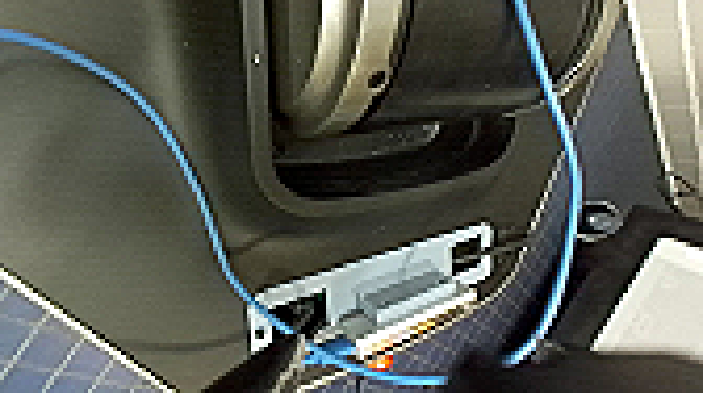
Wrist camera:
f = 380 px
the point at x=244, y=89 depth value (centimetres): 17.1
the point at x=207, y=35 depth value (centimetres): 17.1
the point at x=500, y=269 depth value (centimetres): 33.7
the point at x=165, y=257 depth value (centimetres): 18.9
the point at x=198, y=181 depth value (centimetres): 18.6
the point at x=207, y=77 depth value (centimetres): 17.6
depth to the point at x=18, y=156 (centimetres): 15.2
